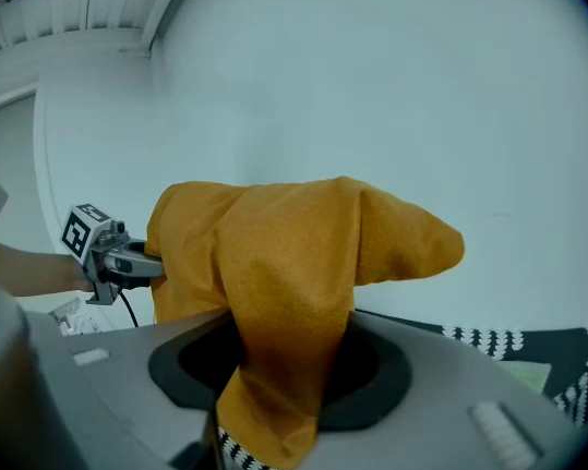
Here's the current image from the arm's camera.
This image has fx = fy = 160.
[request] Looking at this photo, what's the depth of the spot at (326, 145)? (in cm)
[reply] Roughly 54.6 cm.
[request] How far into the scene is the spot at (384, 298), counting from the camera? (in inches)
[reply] 25.5 in, roughly.
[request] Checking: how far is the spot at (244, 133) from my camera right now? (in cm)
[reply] Estimated at 71.6 cm.
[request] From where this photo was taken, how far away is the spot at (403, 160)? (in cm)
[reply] It's 43.3 cm away.
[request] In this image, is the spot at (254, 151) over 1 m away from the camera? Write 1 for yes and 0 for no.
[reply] 0
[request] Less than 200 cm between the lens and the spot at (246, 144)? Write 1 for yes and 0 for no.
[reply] 1
